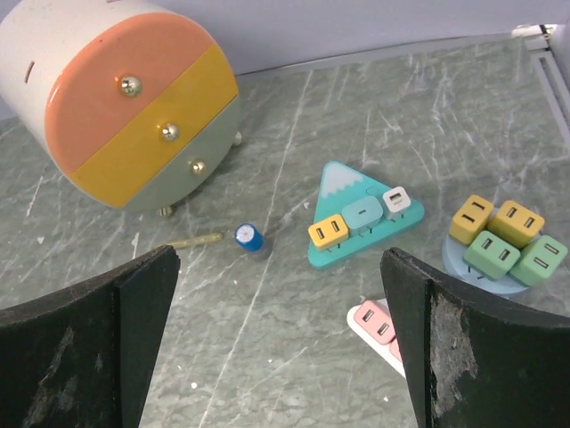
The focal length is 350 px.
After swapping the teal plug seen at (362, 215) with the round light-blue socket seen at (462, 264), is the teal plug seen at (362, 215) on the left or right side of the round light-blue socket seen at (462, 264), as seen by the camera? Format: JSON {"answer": "right"}
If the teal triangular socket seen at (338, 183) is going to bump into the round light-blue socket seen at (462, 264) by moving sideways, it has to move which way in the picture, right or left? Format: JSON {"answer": "right"}
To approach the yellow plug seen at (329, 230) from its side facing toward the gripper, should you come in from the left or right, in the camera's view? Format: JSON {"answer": "left"}
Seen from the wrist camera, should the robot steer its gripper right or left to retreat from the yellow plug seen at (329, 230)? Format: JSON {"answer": "left"}
